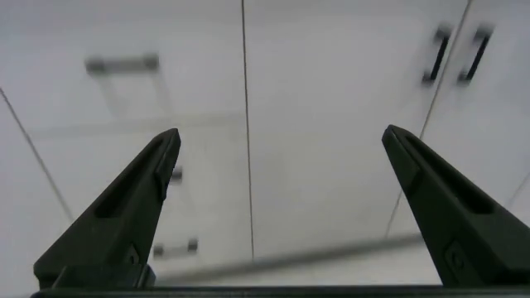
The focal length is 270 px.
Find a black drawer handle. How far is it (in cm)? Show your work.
Pixel: (100, 66)
Edges: (85, 66), (158, 62)
Span in the image = √((158 - 85)² + (66 - 62)²) = 73 px
Real span ≈ 10.8 cm
Distance from the camera = focal length · real span / span in the image = 270 · 10.8 / 73 = 39.9 cm
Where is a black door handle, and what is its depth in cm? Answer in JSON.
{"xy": [442, 36], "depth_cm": 48.0}
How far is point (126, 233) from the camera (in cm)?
7.8
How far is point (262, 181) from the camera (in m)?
0.59
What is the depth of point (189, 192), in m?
0.56
